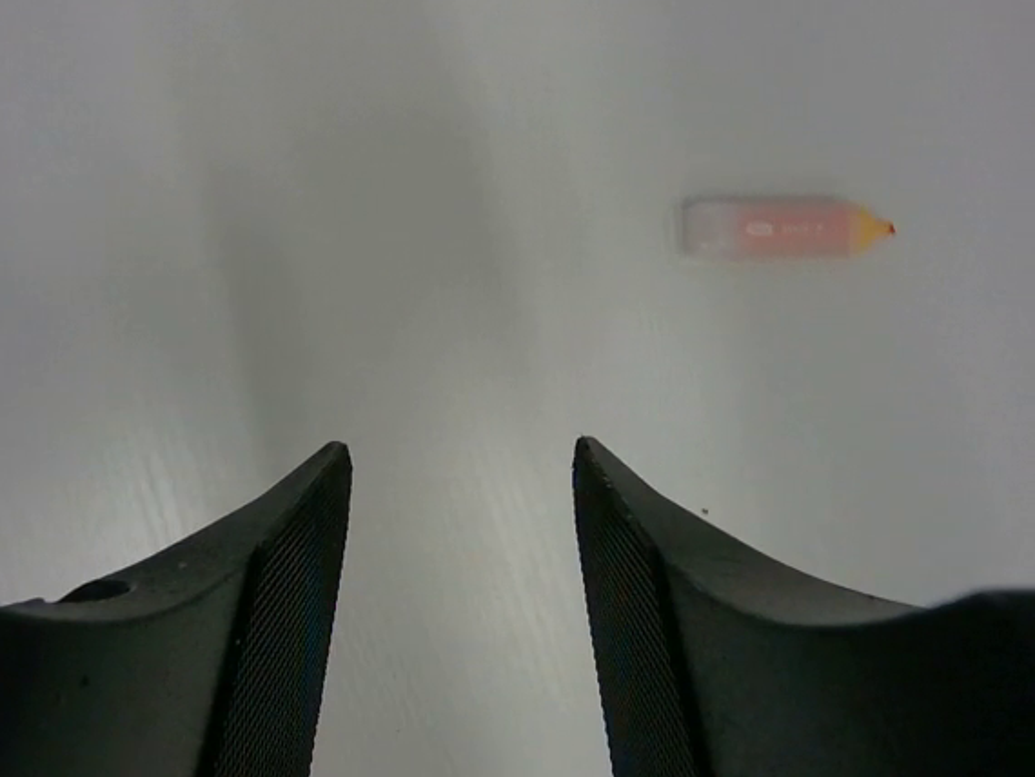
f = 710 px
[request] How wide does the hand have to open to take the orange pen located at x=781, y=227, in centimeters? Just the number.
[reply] 2.6
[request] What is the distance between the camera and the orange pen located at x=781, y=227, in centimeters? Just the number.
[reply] 28.9
